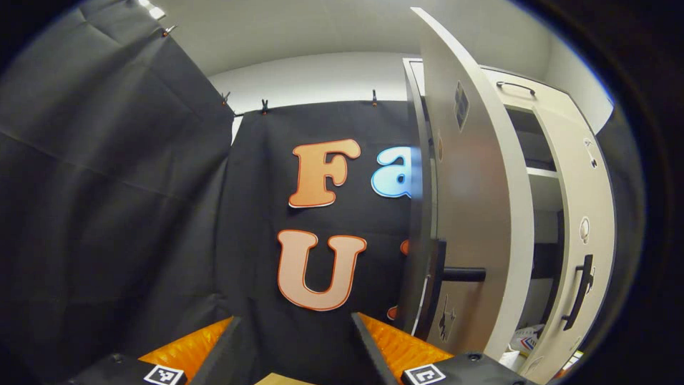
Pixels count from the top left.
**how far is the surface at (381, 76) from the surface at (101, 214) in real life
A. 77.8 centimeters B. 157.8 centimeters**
B

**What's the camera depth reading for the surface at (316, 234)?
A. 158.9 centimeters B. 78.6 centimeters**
B

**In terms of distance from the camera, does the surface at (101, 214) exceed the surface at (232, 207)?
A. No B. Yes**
A

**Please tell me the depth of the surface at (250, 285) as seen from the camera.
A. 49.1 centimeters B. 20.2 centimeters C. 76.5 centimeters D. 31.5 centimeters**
C

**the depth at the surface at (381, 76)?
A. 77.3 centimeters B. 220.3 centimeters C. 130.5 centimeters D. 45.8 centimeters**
C

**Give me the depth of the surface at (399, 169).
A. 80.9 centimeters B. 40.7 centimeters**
A

